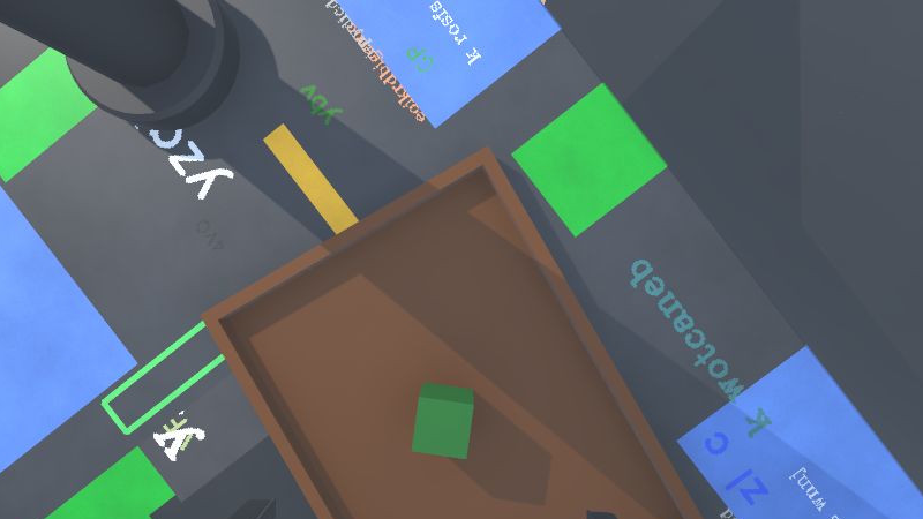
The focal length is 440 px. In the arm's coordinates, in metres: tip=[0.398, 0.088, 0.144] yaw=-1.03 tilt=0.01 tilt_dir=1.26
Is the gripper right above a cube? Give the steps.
Cube: at (443, 420)
Spot straight below the gripper: (443, 407)
Error right in the image: about 0.001 m
Error up in the image: about -0.006 m
Image right, in the arm's axes = (cos(yaw), sin(yaw)) = (cos(-1.03), sin(-1.03)) = (0.515, -0.857)
Image up, in the arm's axes = (-sin(yaw), cos(yaw)) = (0.857, 0.515)
Move = error right * image right + error up * image up = 0.001 * (0.515, -0.857) + (-0.006) * (0.857, 0.515) = (-0.005, -0.004) m
Target = tip + move = (0.398, 0.088) + (-0.005, -0.004) = (0.393, 0.084) m
Distance to move = sqrt((-0.005)^2 + (-0.004)^2) = 0.006 m
Lined up (within 0.02 m)? 0.006 < 0.02, so yes
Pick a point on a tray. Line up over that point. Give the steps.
Tray: at (459, 325)
Spot straight below the gripper: (443, 407)
Error right in the image: about 0.008 m
Error up in the image: about 0.038 m
Image right, in the arm's axes = (cos(yaw), sin(yaw)) = (cos(-1.03), sin(-1.03)) = (0.515, -0.857)
Image up, in the arm's axes = (-sin(yaw), cos(yaw)) = (0.857, 0.515)
Move = error right * image right + error up * image up = 0.008 * (0.515, -0.857) + 0.038 * (0.857, 0.515) = (0.037, 0.013) m
Target = tip + move = (0.398, 0.088) + (0.037, 0.013) = (0.435, 0.101) m
Distance to move = sqrt(0.037^2 + 0.013^2) = 0.039 m
Lined up before moving (within 0.02 m)? 0.039 >= 0.02, so no
